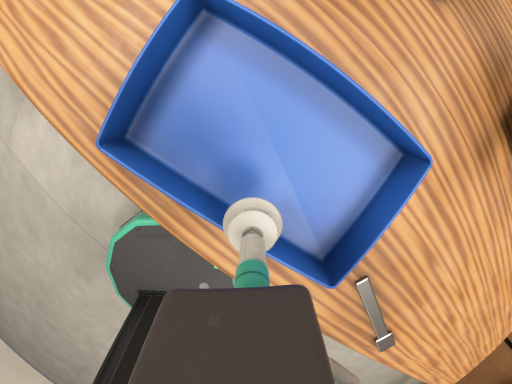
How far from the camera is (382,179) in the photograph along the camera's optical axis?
0.805 feet

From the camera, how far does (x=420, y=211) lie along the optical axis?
0.264 metres

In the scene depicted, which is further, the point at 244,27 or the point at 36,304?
the point at 36,304

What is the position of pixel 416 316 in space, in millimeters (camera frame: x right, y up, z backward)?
(263, -204, -321)

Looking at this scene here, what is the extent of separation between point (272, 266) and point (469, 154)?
11.52 inches

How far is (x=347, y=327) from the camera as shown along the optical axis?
31.8cm

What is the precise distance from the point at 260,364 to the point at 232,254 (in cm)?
25.0

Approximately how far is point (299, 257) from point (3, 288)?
2529mm

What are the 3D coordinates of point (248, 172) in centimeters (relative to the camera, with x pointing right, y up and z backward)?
(-0.7, 1.9, -24.2)

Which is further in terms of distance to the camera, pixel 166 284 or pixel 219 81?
pixel 166 284

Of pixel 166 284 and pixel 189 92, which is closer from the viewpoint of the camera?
pixel 189 92

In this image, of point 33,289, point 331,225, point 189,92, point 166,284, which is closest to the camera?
point 189,92

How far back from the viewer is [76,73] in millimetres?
211

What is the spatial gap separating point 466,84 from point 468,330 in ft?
1.650

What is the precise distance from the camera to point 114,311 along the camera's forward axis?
4.081ft

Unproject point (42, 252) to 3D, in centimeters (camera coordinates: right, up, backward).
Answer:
(-130.9, -37.1, -112.9)

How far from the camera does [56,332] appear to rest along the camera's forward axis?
136.3cm

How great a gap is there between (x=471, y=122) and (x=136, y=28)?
1.329ft

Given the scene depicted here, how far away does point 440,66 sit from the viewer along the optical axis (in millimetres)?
212

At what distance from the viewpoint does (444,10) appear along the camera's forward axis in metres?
0.188

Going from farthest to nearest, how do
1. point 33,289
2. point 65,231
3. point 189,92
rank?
point 33,289
point 65,231
point 189,92

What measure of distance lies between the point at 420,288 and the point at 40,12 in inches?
25.76

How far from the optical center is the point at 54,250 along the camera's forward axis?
1.122m
